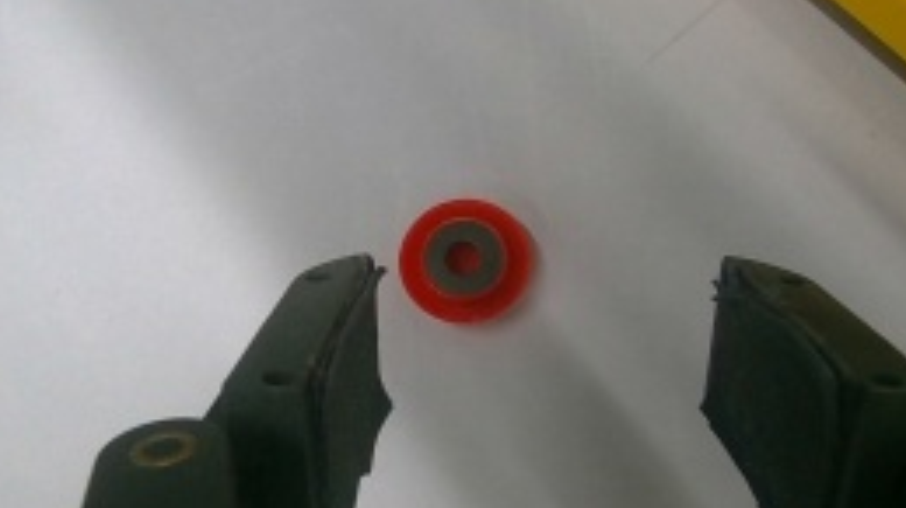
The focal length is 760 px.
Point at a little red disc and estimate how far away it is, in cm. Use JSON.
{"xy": [466, 246], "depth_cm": 17.1}
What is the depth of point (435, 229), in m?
0.17
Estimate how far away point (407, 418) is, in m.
0.17
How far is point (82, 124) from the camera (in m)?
0.19
